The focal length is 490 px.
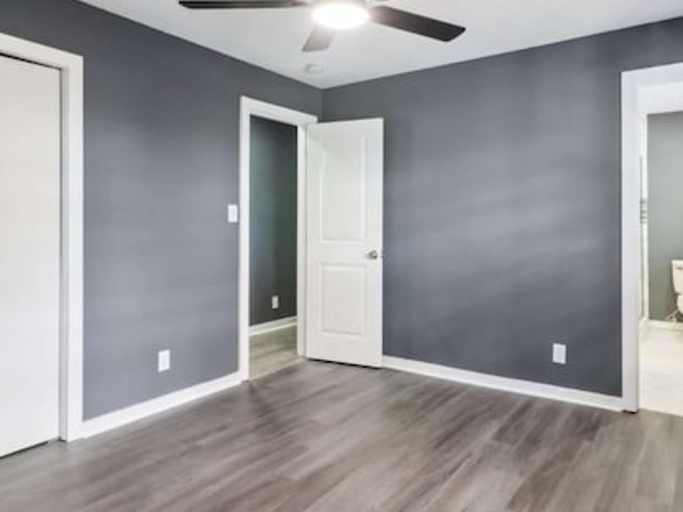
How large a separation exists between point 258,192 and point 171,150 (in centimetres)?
231

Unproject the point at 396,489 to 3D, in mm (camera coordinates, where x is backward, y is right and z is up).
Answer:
(-2249, 252, -1050)

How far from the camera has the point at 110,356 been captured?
2986 millimetres

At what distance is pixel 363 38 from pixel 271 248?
2973 millimetres

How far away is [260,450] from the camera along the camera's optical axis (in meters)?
2.65

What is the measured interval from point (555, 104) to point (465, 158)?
28.8 inches

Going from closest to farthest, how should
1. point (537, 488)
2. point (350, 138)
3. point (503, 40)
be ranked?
1. point (537, 488)
2. point (503, 40)
3. point (350, 138)

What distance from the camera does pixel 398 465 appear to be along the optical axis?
247 cm

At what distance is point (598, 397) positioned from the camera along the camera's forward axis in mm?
3178

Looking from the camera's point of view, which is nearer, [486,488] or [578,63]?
[486,488]

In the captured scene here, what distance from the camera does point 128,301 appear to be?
307cm

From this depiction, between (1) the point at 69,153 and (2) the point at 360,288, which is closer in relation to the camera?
(1) the point at 69,153

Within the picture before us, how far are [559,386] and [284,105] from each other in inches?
118

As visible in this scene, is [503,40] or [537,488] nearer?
[537,488]

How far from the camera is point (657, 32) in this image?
288 centimetres

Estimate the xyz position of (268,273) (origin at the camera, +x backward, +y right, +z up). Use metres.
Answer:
(-5.68, -0.82, -0.19)

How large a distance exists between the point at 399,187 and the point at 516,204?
3.22 ft

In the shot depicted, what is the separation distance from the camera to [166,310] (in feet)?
10.7

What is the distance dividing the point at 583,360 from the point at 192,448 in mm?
2478

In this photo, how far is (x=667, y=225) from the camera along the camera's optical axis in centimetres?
542

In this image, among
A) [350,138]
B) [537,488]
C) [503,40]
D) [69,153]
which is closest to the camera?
[537,488]

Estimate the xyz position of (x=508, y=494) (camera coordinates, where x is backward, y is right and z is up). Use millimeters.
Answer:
(-2184, 740, -1052)

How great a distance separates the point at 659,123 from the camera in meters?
5.40
